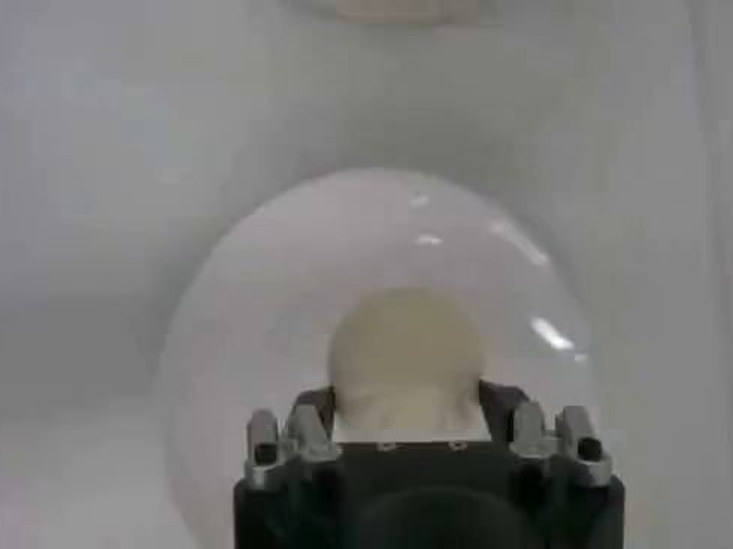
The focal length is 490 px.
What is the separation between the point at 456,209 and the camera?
355mm

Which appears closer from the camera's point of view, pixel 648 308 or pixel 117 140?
pixel 117 140

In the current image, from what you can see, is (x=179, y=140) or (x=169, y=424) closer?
(x=169, y=424)

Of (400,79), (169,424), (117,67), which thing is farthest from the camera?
(400,79)

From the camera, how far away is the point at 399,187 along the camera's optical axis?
0.347m

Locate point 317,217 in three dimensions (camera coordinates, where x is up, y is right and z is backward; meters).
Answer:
(0.040, -0.034, -0.342)

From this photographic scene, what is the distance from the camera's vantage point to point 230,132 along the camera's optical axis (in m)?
0.357

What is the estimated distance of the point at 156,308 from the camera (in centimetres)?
33.3

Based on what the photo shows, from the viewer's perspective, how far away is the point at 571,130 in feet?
1.351

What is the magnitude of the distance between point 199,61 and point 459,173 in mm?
211

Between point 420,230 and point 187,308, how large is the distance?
0.169 meters

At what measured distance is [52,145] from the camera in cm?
33.3

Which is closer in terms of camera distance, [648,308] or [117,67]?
[117,67]

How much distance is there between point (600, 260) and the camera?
40.3 cm

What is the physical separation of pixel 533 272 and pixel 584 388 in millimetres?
100

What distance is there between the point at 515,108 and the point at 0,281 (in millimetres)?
396

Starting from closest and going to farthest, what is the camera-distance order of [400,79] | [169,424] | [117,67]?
[169,424]
[117,67]
[400,79]

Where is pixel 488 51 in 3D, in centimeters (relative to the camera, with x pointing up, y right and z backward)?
(18.7, 10.3, -40.5)

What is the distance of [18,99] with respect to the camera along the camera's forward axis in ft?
1.092

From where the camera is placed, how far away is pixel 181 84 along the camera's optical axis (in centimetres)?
35.4

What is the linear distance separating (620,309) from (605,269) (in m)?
0.036

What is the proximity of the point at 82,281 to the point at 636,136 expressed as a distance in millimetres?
458

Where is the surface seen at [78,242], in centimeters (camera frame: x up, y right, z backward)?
(2.1, -19.0, -32.9)
